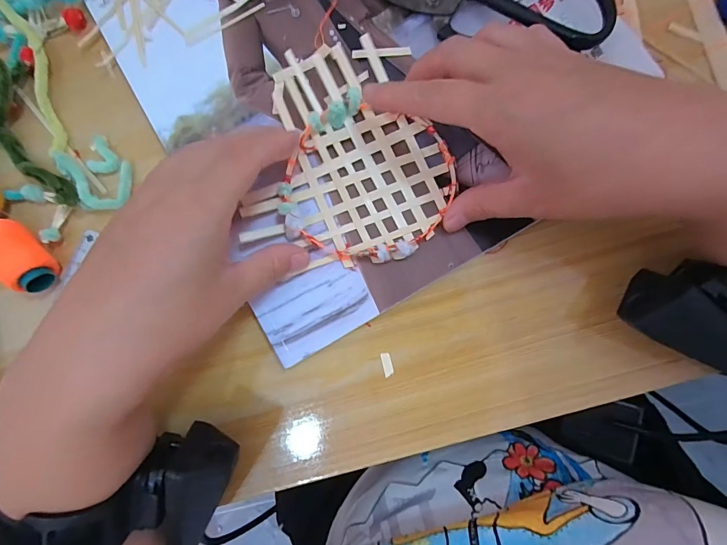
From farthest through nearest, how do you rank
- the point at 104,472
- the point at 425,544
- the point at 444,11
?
1. the point at 444,11
2. the point at 425,544
3. the point at 104,472

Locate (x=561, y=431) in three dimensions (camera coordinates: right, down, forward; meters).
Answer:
(0.159, 0.128, 0.299)

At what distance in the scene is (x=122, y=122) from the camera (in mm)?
264

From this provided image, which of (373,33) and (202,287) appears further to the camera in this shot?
(373,33)

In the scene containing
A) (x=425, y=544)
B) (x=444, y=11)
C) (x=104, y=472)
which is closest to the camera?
(x=104, y=472)

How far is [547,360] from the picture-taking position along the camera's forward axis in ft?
0.74

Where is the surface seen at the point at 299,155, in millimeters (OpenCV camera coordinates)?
(-41, -75, 240)

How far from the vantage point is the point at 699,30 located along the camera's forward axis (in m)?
0.23

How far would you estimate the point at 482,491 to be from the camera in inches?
10.20

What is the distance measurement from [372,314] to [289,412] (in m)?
0.08

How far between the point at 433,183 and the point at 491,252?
0.186ft

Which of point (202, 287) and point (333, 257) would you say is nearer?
point (202, 287)

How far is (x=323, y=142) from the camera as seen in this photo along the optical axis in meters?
0.24

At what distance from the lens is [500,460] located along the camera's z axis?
0.27 meters

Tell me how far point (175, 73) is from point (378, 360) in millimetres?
238

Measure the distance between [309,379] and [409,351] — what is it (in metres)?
0.07

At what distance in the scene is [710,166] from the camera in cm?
13.4

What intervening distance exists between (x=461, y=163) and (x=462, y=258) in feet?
0.20

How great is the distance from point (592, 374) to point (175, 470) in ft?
0.77

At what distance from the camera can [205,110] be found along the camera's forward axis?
251 mm

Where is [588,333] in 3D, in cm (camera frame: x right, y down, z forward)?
(13.5, 3.7, 22.3)

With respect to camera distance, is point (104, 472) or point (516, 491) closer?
point (104, 472)

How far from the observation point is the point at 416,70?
0.21 meters
